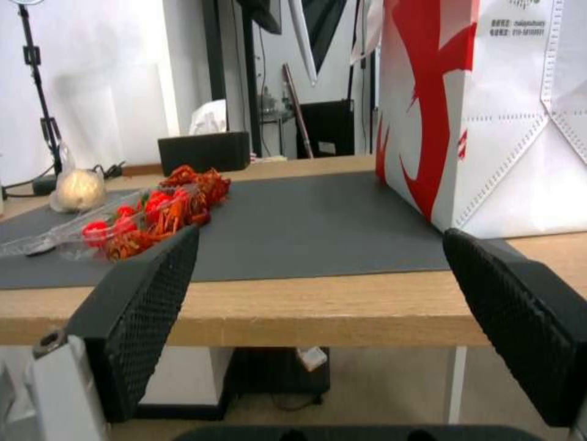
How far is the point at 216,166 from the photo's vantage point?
0.811 meters

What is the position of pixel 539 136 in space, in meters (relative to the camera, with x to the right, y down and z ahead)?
(0.244, -0.063, 0.297)

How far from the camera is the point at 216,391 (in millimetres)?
1170

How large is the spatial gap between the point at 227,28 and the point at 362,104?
1.844 m

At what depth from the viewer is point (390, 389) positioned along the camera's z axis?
1.233 meters

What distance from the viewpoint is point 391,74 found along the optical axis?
44.1 centimetres

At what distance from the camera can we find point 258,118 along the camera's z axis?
4.991 feet

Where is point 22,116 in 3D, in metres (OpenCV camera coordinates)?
(-0.883, -0.251, 0.955)

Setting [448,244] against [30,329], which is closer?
[448,244]

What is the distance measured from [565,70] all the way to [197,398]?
1.281m

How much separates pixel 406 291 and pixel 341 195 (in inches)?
10.83

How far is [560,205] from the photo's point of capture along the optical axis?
1.013 ft

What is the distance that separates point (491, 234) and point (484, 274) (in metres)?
0.265

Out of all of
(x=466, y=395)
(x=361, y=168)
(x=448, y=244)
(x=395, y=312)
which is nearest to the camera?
(x=448, y=244)

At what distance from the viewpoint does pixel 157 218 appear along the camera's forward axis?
1.329 feet

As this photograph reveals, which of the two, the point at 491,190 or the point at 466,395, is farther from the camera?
the point at 466,395

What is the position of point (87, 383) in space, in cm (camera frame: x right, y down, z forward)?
(-4.6, 2.7, 6.6)

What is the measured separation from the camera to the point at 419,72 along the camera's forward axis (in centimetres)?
35.9

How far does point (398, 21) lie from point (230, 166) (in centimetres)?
52.5

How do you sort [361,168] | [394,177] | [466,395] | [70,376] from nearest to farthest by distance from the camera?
[70,376] < [394,177] < [361,168] < [466,395]

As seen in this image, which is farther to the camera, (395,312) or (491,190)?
(491,190)

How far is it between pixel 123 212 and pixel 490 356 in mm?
1483

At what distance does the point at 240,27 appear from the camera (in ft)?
4.171
